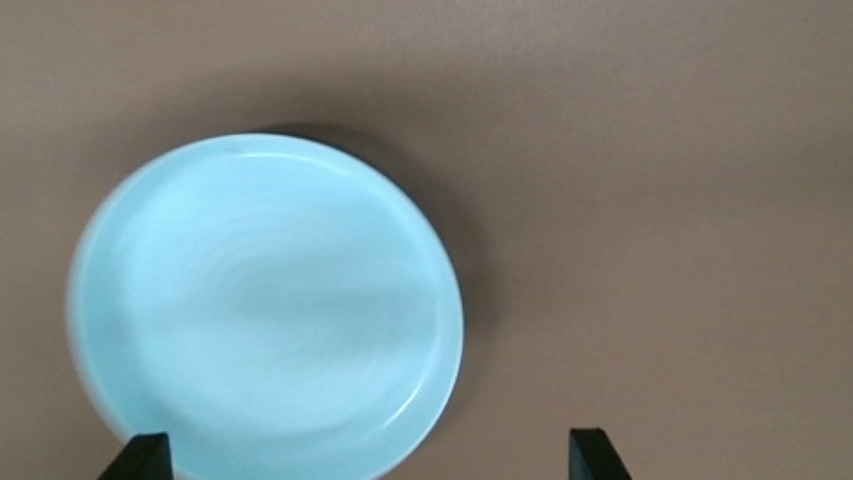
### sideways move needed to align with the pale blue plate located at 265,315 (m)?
Measured left/right from the fingertips, the pale blue plate located at 265,315 sits 0.062 metres to the left.

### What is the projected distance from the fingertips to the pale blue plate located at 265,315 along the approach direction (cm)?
The forward offset of the pale blue plate located at 265,315 from the gripper's fingertips along the tool axis is 17.7 centimetres.

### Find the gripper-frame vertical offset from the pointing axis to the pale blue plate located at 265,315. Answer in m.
In gripper coordinates, the vertical correction needed to align with the pale blue plate located at 265,315 is 0.021 metres down.

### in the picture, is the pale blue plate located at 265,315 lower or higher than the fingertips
In the picture, the pale blue plate located at 265,315 appears higher than the fingertips.

